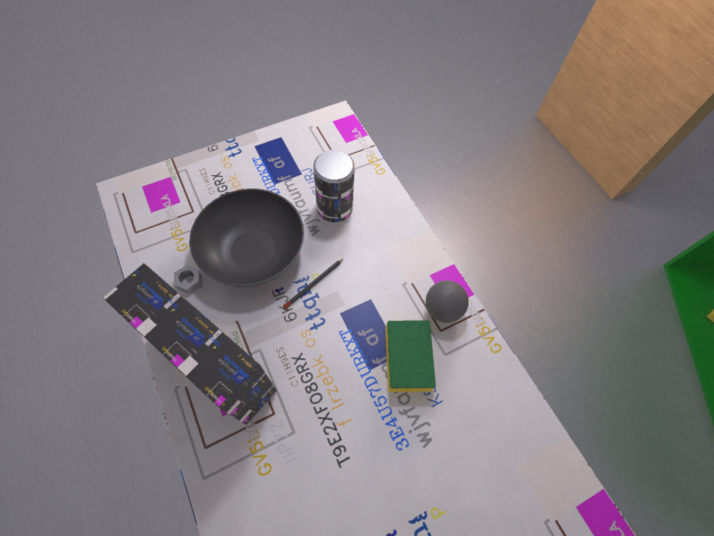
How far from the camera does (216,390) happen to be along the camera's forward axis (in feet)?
1.60

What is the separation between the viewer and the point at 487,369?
66.9 cm

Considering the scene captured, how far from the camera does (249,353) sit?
66.7cm

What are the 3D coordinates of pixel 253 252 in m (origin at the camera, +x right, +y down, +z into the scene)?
(-0.176, -0.027, 0.742)

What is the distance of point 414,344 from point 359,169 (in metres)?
0.37

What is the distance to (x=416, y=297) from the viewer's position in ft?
2.36

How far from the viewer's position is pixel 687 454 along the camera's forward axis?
1.25 m

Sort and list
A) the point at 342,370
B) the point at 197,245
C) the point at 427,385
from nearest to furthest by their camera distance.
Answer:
1. the point at 427,385
2. the point at 342,370
3. the point at 197,245

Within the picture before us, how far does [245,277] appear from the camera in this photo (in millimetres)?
714

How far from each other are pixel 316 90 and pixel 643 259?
1.44 m

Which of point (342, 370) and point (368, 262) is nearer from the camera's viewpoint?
point (342, 370)

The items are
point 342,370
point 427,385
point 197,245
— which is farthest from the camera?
point 197,245

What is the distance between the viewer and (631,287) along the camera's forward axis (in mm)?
1491

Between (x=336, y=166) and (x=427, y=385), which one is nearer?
(x=427, y=385)

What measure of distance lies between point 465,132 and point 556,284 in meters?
0.72

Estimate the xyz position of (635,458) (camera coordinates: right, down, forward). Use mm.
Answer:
(799, 547, 1244)

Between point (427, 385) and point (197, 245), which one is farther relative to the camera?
point (197, 245)

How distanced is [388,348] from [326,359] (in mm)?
100

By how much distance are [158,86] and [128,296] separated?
64.28 inches

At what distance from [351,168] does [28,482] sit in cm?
123.8

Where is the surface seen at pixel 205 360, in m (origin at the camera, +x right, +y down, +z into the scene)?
(-0.175, 0.107, 0.502)

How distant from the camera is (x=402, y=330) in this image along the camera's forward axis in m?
0.66

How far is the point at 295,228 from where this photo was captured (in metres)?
0.73
